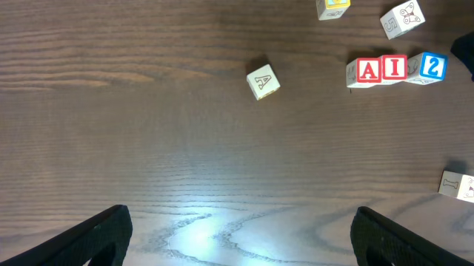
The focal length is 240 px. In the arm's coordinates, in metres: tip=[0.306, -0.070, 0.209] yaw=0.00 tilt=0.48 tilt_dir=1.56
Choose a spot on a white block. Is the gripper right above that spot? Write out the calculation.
White block: pixel (456, 185)
Going straight down, the gripper lands at: (236, 162)
Offset right in the image: about 0.265 m
Offset up in the image: about -0.024 m
Image right, in the arm's axes = (cos(yaw), sin(yaw)) = (cos(0.00), sin(0.00)) = (1.000, 0.000)
Image up, in the arm's axes = (-sin(yaw), cos(yaw)) = (0.000, 1.000)
Move = offset right * image right + offset up * image up = 0.265 * (1.000, 0.000) + (-0.024) * (0.000, 1.000) = (0.265, -0.024) m
New position = tip + move = (0.306, -0.070) + (0.265, -0.024) = (0.571, -0.094) m
Distance to move = sqrt(0.265^2 + (-0.024)^2) = 0.266 m
Lined up (within 0.02 m)? 0.266 >= 0.02, so no
